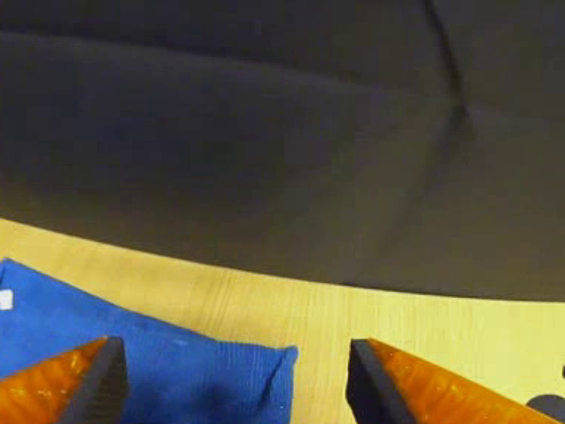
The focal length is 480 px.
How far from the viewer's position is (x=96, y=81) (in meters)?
0.240

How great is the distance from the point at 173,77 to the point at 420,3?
0.434 feet

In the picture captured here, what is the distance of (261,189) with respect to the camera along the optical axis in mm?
303

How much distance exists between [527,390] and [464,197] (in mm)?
193

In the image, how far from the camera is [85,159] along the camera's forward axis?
30.2cm

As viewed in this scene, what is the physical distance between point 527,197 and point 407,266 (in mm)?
117

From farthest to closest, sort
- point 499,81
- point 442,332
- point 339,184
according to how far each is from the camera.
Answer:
point 442,332, point 339,184, point 499,81

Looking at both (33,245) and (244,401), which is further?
(33,245)

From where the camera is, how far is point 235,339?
1.112 ft

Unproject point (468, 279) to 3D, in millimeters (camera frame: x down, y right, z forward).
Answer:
(66, 155, 365)

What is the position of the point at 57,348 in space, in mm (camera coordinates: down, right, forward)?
(118, -159, 301)

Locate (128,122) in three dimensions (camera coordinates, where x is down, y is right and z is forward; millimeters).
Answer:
(-61, -92, 266)

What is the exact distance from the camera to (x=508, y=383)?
1.045ft

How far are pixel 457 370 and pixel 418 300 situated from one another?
0.081 m

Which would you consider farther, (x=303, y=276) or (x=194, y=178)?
(x=303, y=276)

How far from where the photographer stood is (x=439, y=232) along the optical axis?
1.039 feet

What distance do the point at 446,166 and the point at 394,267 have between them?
12.7 cm

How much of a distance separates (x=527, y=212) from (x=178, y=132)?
23.5 cm

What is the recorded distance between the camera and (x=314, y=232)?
0.334 meters

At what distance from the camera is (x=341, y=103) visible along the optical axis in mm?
234

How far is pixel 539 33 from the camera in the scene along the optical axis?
0.597 ft

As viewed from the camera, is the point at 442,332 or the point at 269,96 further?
the point at 442,332

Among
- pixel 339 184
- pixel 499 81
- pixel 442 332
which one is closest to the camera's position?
pixel 499 81
